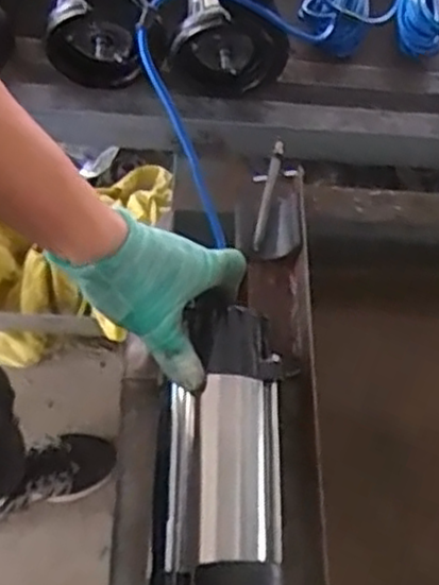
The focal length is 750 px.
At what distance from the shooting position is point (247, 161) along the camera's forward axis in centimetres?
84.5

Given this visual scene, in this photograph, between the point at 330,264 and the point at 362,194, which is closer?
the point at 362,194

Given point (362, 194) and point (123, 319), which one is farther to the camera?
point (362, 194)

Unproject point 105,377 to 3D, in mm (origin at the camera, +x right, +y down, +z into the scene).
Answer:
(-210, 155, 1451)

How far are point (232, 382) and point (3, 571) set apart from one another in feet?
2.983

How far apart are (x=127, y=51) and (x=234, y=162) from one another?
185mm

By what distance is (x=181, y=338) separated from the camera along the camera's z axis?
537mm

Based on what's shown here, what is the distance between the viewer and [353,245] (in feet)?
2.569

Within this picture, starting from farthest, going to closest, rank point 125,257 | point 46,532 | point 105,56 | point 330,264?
point 46,532 → point 330,264 → point 105,56 → point 125,257

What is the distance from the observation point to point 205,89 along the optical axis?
2.561 ft

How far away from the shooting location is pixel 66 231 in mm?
492

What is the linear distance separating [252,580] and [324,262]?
446mm

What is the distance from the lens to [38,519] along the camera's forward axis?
4.416 feet

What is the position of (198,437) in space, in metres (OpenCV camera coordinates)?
(-0.015, 0.104, 0.568)

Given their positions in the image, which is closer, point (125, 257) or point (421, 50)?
point (125, 257)

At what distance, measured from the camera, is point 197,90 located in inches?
30.72

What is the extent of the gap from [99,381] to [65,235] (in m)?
0.982

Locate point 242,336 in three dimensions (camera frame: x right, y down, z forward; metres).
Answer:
(0.018, 0.033, 0.591)

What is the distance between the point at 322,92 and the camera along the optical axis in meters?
0.822

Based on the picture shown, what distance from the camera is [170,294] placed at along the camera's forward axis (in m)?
0.528

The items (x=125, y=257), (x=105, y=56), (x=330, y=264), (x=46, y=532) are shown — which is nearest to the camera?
(x=125, y=257)

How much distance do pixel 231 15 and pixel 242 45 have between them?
38 millimetres

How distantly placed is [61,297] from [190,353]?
873 mm
